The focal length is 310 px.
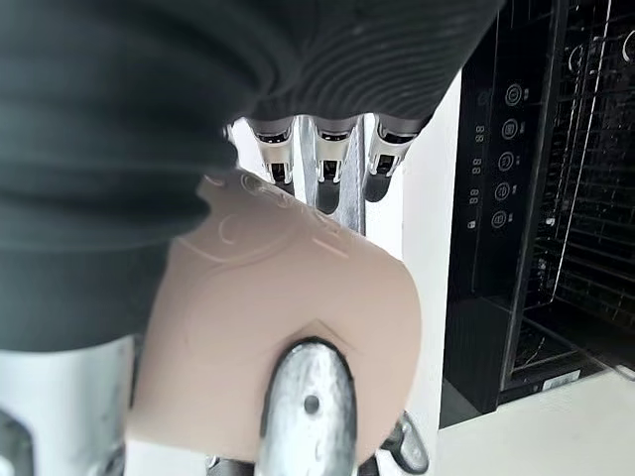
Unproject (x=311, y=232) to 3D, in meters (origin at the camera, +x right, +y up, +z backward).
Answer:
(0.003, 0.007, -0.101)

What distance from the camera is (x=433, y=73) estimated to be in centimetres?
7.2

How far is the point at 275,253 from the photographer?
97 mm

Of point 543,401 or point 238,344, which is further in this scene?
point 543,401

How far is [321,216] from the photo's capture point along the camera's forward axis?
108 mm

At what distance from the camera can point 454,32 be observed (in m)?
0.062

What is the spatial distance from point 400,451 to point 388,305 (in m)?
0.098

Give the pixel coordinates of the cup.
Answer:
(267, 336)

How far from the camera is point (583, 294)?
1.524ft

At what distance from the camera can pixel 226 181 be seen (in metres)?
0.088

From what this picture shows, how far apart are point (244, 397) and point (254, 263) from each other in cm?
4.1

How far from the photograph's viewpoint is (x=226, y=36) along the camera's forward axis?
5.1 cm

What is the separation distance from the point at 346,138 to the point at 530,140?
26.3 cm

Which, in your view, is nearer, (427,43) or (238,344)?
(427,43)

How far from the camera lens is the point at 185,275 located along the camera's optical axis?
0.287 ft

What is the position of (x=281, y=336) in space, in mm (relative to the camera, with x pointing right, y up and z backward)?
(-6, -25, -94)

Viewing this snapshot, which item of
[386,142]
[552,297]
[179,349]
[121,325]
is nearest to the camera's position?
[121,325]
